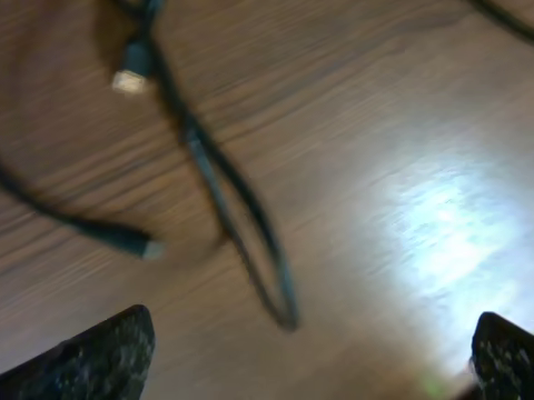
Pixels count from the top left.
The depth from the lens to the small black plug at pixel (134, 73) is eight inches.
